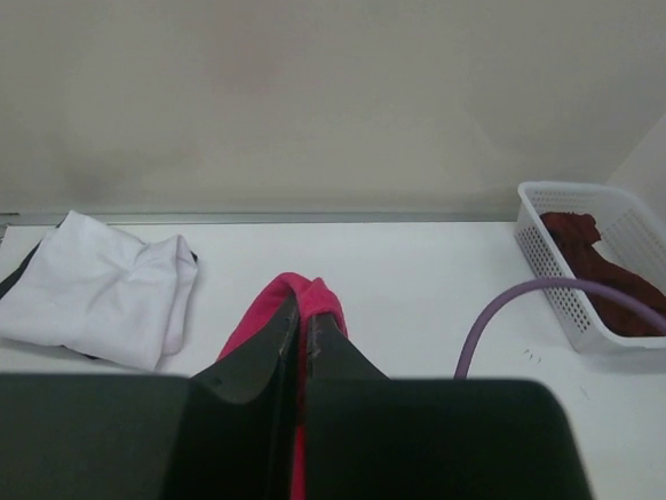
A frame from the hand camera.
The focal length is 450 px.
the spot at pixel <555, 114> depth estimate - 76.5 cm
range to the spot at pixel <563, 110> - 75.9 cm
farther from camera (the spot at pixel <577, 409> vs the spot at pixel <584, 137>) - the spot at pixel <584, 137>
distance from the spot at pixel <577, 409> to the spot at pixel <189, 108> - 71.7 cm
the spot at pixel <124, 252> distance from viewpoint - 64.4 cm
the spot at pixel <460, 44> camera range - 62.5 cm
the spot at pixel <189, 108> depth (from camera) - 62.3 cm
